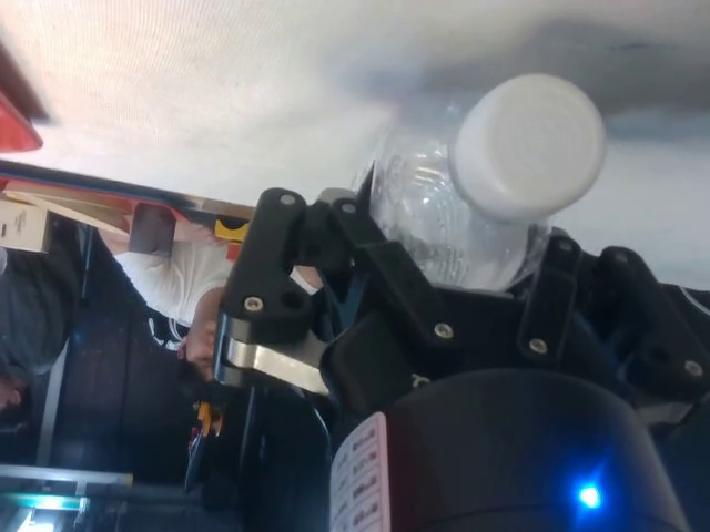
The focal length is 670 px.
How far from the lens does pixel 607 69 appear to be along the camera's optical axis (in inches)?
7.45

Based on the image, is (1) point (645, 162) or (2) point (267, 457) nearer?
(1) point (645, 162)

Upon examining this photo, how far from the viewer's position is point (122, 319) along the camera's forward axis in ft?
15.03

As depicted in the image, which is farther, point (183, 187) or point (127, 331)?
point (127, 331)

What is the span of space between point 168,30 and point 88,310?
182.64 inches

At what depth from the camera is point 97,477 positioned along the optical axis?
4.54 meters

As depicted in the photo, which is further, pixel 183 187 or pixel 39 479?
pixel 39 479

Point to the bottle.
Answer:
[521, 145]

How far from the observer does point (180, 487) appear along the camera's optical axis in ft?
15.68

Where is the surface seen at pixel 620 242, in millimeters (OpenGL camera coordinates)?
(202, 28, -520)

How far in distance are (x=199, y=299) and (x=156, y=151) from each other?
1.54 metres

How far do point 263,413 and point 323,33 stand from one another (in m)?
4.75

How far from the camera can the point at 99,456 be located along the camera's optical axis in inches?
181.77

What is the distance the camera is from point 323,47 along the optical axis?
0.676 ft

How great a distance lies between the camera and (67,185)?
1.16 metres

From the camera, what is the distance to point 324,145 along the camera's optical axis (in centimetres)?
34.0

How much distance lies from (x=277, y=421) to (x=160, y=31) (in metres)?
4.48

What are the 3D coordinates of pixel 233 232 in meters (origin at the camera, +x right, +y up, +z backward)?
(-0.242, 0.090, -1.323)
